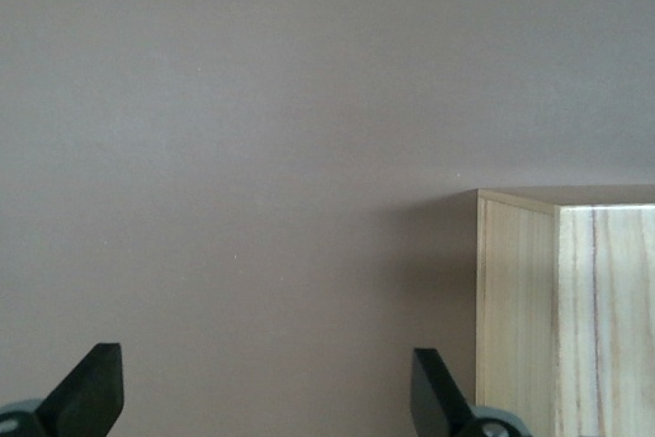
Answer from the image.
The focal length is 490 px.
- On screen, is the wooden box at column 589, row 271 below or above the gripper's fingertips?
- above
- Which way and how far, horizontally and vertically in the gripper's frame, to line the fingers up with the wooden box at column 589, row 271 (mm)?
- right: 257 millimeters / down: 28 millimeters
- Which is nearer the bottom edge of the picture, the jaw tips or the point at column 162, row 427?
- the point at column 162, row 427
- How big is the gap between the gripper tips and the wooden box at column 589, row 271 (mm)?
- 360 millimeters
